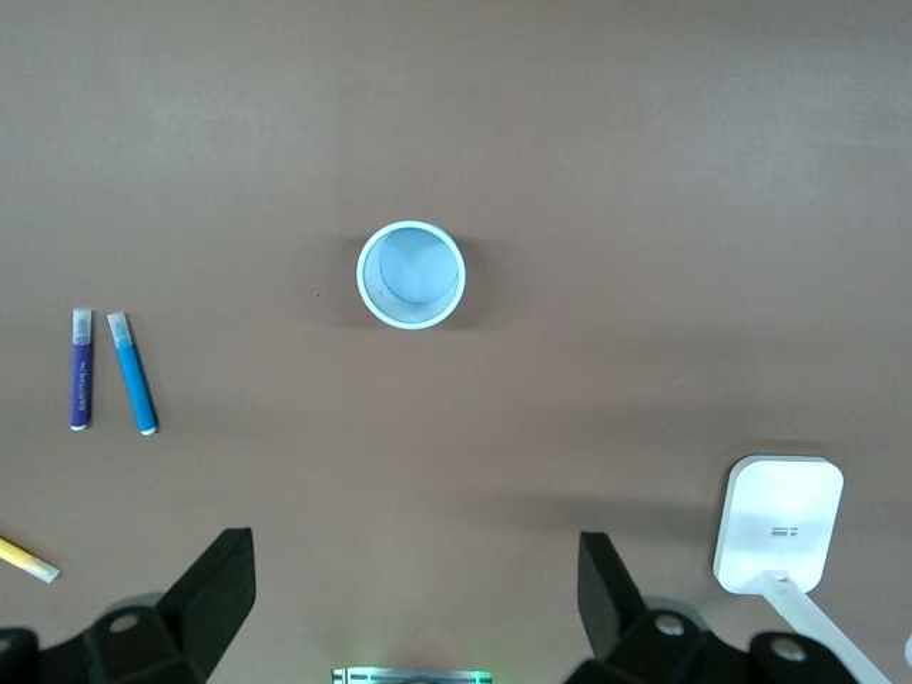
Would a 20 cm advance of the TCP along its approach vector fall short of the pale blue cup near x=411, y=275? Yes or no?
yes
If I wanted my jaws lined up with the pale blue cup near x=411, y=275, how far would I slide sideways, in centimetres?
left 3.3 cm
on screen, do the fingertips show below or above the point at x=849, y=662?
above
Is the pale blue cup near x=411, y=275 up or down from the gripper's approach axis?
up
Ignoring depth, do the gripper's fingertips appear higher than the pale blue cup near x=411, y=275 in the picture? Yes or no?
no
